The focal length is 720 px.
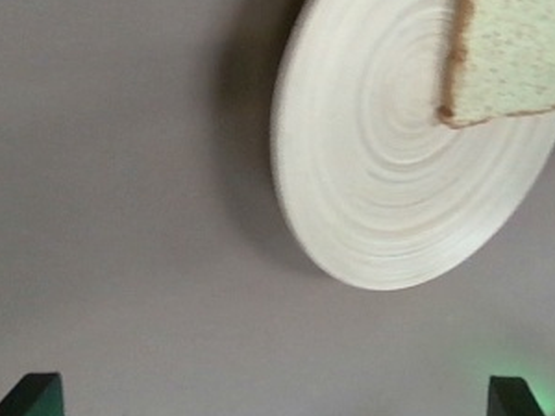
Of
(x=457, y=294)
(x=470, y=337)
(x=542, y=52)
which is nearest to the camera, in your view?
(x=542, y=52)

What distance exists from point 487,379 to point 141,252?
1.558 ft

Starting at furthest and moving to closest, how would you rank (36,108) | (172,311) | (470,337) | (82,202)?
(470,337) → (172,311) → (82,202) → (36,108)

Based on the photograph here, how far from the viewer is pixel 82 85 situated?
38.0 centimetres

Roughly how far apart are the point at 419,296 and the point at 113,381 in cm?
28.2

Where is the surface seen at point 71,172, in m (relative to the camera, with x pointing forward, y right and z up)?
(0.397, -0.112, 0.020)

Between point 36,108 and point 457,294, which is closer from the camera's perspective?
point 36,108

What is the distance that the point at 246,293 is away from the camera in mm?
513

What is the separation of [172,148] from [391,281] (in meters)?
0.20

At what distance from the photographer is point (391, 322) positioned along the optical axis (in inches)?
24.72

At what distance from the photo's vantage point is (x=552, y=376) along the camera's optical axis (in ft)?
2.85

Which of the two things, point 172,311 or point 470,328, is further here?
point 470,328

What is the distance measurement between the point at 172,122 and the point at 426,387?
0.42 meters

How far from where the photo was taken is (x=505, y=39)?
49.8cm

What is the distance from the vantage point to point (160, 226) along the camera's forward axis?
0.45 m

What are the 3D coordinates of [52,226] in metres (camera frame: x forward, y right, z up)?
(0.405, -0.124, -0.010)

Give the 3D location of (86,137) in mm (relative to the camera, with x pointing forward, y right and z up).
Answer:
(393, -103, 39)

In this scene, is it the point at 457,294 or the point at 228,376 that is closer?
the point at 228,376

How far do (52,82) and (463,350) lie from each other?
0.51 m

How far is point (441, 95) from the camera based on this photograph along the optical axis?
51.8 cm

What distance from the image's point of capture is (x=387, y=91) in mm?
489

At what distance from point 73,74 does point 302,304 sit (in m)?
0.26

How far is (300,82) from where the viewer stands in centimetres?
41.4
